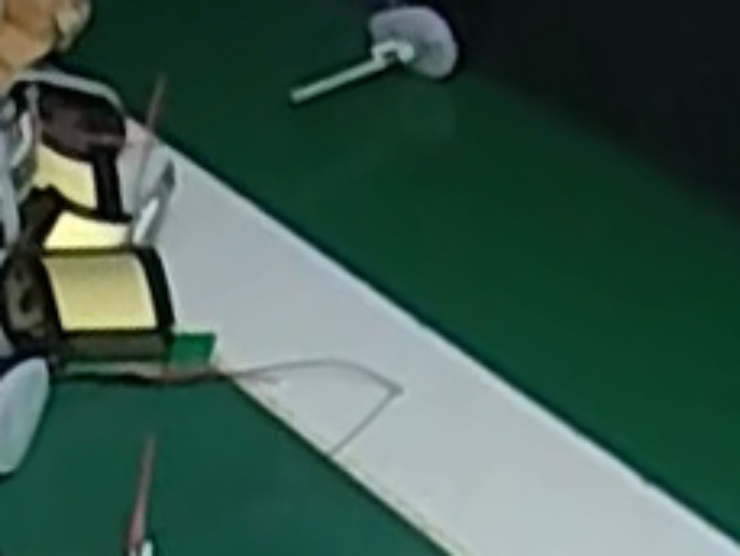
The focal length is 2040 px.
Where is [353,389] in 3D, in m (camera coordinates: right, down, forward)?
(-0.004, 0.027, 0.490)

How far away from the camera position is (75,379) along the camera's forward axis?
1.652 feet

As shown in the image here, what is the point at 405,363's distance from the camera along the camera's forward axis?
49.8 cm

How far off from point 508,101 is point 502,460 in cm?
18.4

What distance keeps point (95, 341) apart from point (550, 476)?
12.0 cm

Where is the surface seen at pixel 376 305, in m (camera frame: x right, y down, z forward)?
(0.002, 0.007, 0.518)

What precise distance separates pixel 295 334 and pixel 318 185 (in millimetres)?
131

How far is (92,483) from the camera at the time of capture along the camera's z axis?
471 mm

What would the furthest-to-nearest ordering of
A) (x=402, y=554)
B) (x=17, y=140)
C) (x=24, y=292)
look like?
(x=17, y=140)
(x=24, y=292)
(x=402, y=554)

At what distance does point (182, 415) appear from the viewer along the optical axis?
1.614 ft

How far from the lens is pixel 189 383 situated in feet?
1.638

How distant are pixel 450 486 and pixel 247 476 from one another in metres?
0.046

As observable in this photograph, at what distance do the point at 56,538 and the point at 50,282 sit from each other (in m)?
0.072

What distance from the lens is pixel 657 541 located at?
44.9cm

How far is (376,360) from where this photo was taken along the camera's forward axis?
0.497 meters

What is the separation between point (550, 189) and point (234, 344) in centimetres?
13.3

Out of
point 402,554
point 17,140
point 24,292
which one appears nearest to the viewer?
point 402,554

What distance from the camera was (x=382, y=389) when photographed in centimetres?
48.9

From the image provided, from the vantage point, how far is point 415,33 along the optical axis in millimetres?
618

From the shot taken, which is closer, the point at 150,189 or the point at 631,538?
the point at 631,538

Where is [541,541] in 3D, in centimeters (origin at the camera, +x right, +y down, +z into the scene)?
(3.8, 5.8, 44.7)

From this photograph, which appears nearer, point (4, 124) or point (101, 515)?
point (101, 515)

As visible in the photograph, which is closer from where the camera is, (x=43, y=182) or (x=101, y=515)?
(x=101, y=515)
